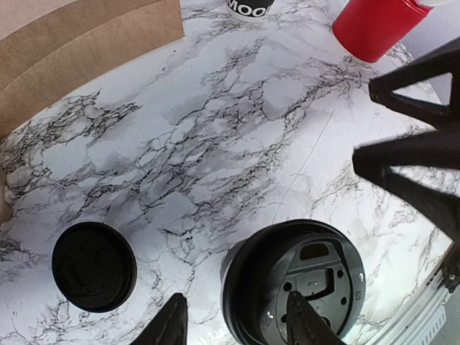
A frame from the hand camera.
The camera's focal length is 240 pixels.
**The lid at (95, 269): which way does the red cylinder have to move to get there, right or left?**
left

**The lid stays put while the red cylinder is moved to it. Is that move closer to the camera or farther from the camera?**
closer

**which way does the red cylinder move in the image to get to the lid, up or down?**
down

